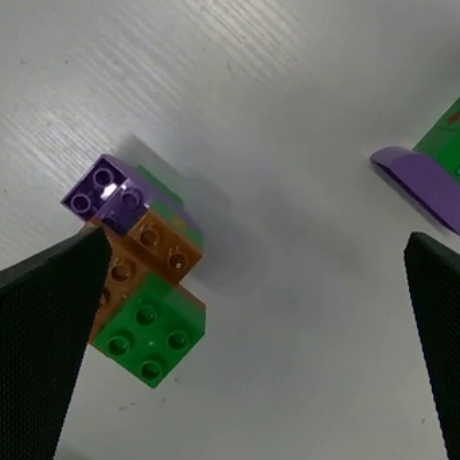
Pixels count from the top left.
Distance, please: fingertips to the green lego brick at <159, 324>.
78 millimetres.
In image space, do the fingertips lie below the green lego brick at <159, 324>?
No.
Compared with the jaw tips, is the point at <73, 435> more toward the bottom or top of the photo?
Bottom.
